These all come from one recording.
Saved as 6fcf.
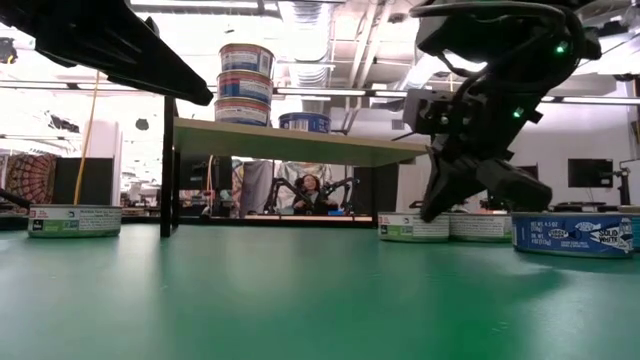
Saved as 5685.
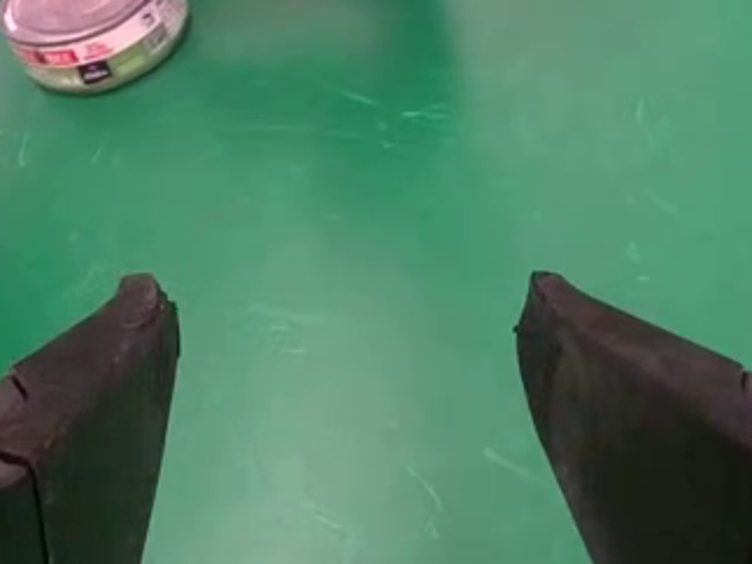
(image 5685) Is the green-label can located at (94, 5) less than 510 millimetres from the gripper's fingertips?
yes
